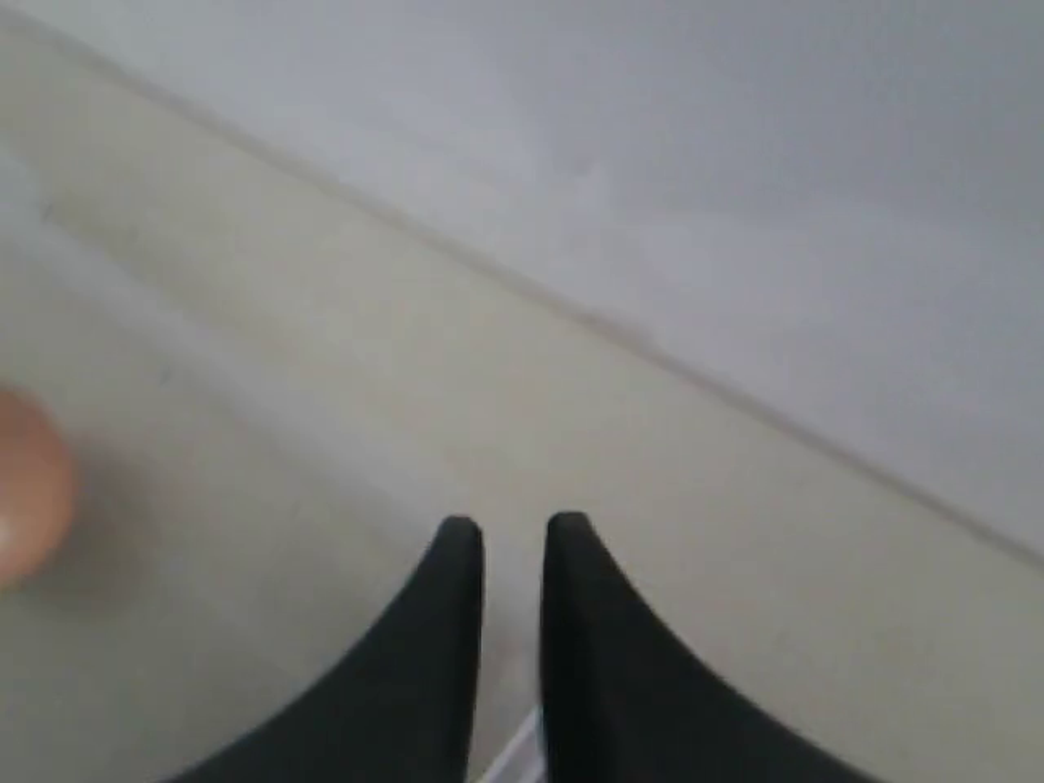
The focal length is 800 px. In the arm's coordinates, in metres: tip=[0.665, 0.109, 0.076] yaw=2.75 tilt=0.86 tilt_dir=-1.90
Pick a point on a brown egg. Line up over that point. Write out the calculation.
Brown egg: at (38, 472)
Going straight down, the gripper lands at: (535, 650)
Gap right in the picture ~ -0.102 m
Gap up in the picture ~ 0.030 m
Picture right, in the arm's axes = (cos(yaw), sin(yaw)) = (cos(2.75), sin(2.75)) = (-0.924, 0.382)
Picture up, in the arm's axes = (-sin(yaw), cos(yaw)) = (-0.382, -0.924)
Move = gap right * picture right + gap up * picture up = -0.102 * (-0.924, 0.382) + 0.030 * (-0.382, -0.924) = (0.083, -0.067) m
New position = tip + move = (0.665, 0.109) + (0.083, -0.067) = (0.748, 0.042) m
Length of the move = sqrt(0.083**2 + (-0.067)**2) = 0.107 m
Lined up already (within 0.02 m)? 0.107 >= 0.02, so no
